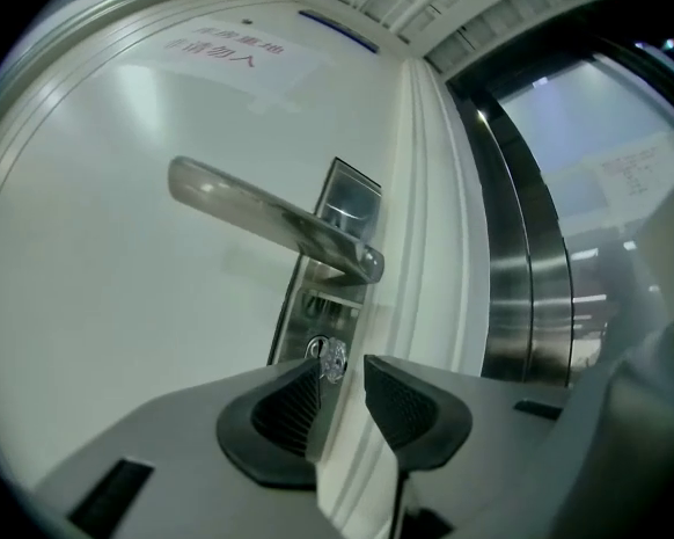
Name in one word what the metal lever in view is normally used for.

Opening

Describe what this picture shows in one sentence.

A two-fingered gripper with black ribbed tips reaches toward the lock of a white door that has a metal lever handle and a paper sign with Chinese writing.

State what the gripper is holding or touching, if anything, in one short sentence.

It seems to have a small, shiny, clear-looking object at its fingertips, by the lock.

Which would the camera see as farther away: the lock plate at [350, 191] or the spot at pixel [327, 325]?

The lock plate at [350, 191]

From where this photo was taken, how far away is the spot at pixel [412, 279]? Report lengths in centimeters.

16.6 cm

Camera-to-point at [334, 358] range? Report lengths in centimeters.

14.4 cm

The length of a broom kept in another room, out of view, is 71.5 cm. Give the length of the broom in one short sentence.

The broom is 71.5 cm long.

